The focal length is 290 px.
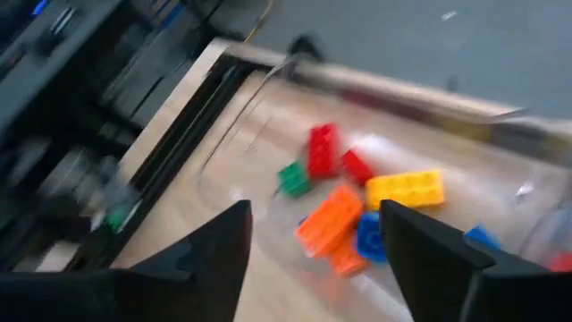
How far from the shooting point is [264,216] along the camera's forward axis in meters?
0.360

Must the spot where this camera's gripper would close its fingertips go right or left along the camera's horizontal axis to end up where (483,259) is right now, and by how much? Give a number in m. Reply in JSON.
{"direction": "right", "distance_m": 0.031}

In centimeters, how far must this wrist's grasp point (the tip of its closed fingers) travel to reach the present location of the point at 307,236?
18.1

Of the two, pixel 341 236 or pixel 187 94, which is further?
pixel 187 94

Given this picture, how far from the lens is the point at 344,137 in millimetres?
354

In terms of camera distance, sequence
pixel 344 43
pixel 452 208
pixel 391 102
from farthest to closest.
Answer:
pixel 344 43 > pixel 391 102 > pixel 452 208

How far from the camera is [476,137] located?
27.9 centimetres

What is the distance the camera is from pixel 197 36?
2.582 meters

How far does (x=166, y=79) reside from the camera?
2542mm

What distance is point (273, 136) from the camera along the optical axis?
41.3 centimetres

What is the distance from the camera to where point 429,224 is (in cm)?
8.2

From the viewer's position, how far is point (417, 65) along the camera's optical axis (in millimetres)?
1433

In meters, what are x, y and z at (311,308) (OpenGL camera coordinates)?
(0.020, -0.144, -0.285)

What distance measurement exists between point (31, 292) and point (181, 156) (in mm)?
474

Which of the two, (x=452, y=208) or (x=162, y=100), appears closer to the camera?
(x=452, y=208)

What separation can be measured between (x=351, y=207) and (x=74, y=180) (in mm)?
610

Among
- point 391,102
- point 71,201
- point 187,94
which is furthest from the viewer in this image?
point 187,94

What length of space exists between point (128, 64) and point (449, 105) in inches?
135.50

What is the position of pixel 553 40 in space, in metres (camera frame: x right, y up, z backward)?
(1.066, 0.493, -1.175)

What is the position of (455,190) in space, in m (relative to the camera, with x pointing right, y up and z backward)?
(0.153, -0.027, -0.269)

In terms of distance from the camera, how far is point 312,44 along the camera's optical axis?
0.434m

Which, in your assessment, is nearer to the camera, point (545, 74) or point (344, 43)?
point (545, 74)

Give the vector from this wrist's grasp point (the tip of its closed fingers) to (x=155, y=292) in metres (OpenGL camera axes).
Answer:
(-0.032, -0.002, 0.064)

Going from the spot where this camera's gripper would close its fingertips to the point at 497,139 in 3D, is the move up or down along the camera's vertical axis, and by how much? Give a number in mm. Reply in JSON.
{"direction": "up", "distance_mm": 39}

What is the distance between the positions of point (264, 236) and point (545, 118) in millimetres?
302

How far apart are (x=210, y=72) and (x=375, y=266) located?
0.439m

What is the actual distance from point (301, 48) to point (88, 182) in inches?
18.31
